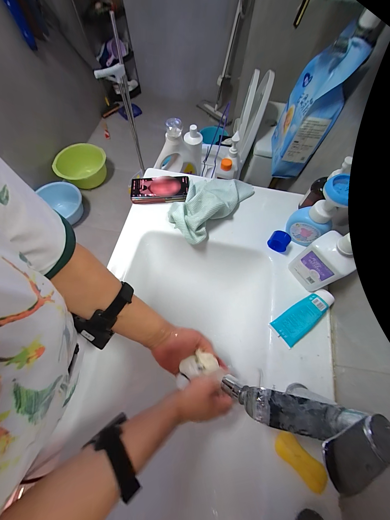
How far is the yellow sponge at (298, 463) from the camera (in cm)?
32.5
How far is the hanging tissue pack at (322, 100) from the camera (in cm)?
64.7
